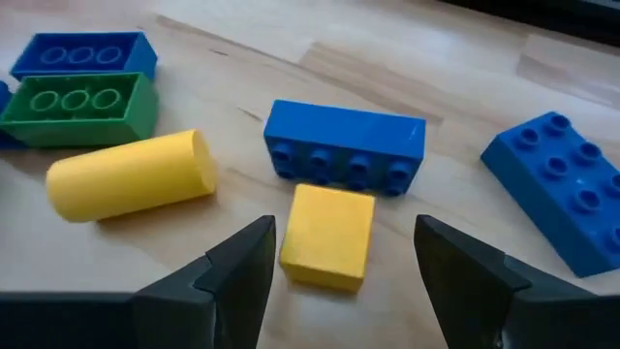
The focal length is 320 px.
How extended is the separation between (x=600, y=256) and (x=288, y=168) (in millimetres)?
124

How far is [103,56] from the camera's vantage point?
0.173 meters

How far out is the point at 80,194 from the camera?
0.129 meters

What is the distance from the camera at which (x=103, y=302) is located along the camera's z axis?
3.5cm

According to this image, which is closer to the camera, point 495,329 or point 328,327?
point 495,329

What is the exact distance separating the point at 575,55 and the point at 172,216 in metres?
0.239

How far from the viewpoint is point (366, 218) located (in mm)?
113

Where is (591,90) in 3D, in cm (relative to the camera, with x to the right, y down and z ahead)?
(15.1, -4.6, 16.9)

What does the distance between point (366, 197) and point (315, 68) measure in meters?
0.105

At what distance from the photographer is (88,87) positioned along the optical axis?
0.163 m

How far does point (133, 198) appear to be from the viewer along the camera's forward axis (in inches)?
5.33

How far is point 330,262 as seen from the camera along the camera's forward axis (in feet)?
0.346

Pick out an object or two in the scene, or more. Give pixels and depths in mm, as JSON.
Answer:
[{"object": "long blue brick", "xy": [345, 142], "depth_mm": 124}, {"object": "small yellow block", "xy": [327, 236], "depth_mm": 110}, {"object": "desk", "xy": [425, 87], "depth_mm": 177}]

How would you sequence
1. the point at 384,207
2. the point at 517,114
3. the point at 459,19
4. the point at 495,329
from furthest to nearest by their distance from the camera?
the point at 459,19
the point at 517,114
the point at 384,207
the point at 495,329

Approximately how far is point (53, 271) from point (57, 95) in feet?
0.287

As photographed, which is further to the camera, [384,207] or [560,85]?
[560,85]

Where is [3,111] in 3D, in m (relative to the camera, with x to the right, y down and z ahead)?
(-0.151, -0.031, 0.152)

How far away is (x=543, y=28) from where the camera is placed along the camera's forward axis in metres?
0.194
